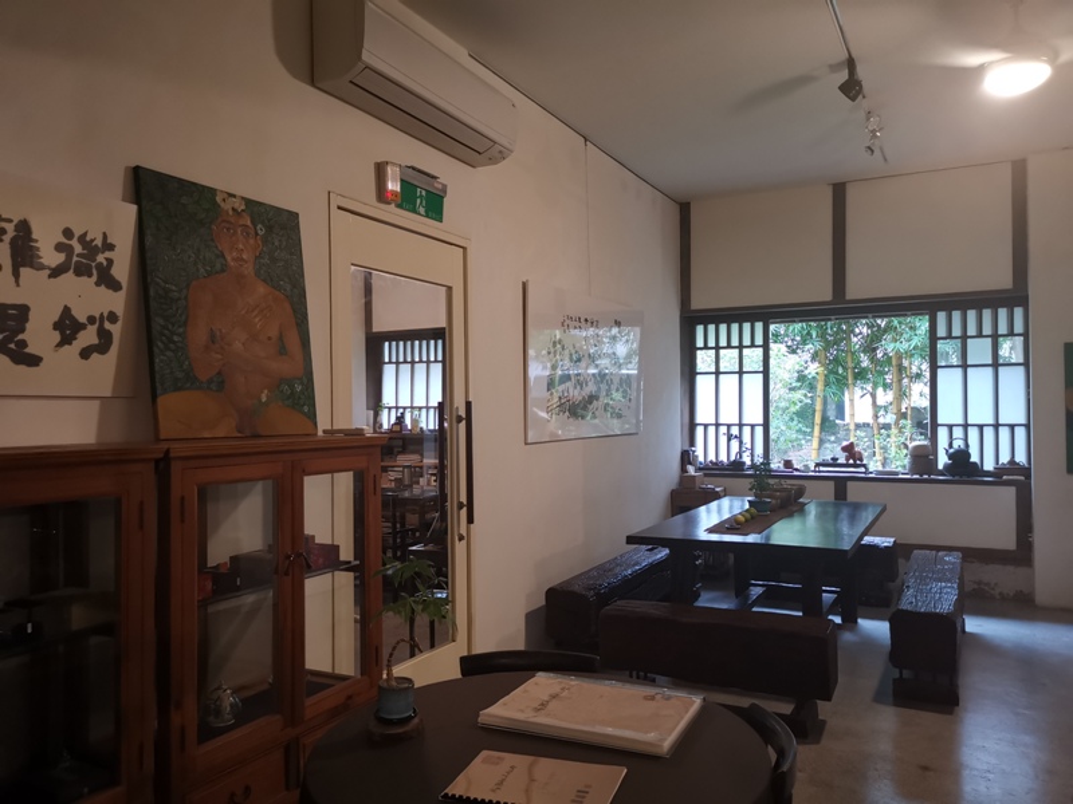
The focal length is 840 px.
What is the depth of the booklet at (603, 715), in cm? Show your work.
Edge pixels: (501, 698), (688, 728)
True size: about 34.2 cm
Apparent size = sqrt((688 - 501)^2 + (728 - 698)^2) = 189 px
Distance from the camera = focal length * true size / apparent size = 840 * 34.2 / 189 = 152.0 cm
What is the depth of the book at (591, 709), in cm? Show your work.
Edge pixels: (501, 698), (686, 729)
True size: about 34.1 cm
Apparent size = sqrt((686 - 501)^2 + (729 - 698)^2) = 188 px
Distance from the camera = focal length * true size / apparent size = 840 * 34.1 / 188 = 152.4 cm
